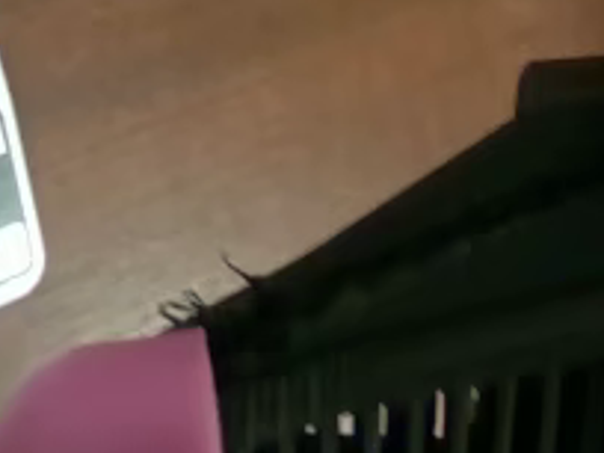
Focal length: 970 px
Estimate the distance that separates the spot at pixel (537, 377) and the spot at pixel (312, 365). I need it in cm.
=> 2.4 cm
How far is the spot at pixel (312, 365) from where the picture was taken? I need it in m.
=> 0.113 m
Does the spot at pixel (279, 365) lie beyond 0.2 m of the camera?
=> Nope
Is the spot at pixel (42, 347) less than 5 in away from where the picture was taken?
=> Nope
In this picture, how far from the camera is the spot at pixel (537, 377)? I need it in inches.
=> 4.5 in
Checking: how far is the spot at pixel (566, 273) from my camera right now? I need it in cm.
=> 10.9 cm
